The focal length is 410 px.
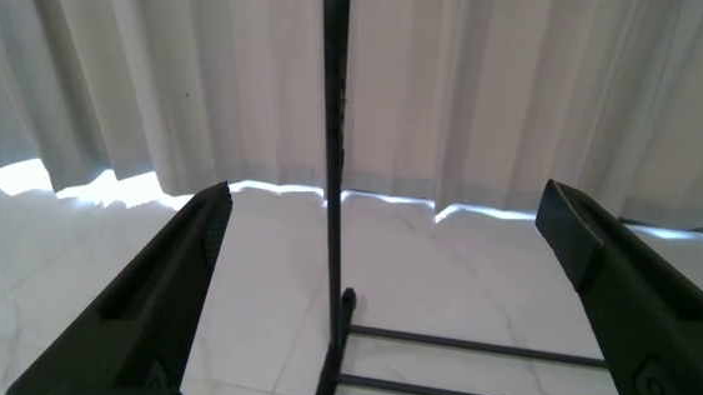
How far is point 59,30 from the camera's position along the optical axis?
1.426m

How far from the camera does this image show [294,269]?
47.30 inches

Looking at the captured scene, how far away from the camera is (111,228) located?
1.346 m

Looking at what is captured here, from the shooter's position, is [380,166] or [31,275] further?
[380,166]

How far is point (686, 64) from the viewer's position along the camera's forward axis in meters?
1.197

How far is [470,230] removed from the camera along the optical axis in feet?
4.577

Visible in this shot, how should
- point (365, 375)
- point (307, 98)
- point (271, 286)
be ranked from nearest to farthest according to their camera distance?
point (365, 375) < point (271, 286) < point (307, 98)

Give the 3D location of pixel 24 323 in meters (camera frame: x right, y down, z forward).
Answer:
(-0.808, 0.310, 0.990)

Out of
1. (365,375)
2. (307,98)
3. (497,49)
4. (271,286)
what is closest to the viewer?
(365,375)

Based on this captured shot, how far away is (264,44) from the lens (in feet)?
4.603

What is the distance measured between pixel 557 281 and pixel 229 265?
3.155 ft

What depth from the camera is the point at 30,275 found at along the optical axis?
1.136 m

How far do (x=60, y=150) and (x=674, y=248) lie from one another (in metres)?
2.188

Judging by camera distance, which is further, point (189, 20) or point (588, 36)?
point (189, 20)

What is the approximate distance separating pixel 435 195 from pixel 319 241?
0.485m

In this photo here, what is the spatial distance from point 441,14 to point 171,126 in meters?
1.022

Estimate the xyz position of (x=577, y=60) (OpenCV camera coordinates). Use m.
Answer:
(0.697, -0.422, 1.250)

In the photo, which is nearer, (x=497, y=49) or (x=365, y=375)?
(x=365, y=375)

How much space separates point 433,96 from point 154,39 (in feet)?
3.164

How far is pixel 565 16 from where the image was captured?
1191 mm

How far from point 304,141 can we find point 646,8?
3.735 ft

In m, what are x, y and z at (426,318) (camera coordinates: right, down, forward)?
(0.193, 0.312, 1.042)

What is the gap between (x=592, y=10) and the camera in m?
1.167
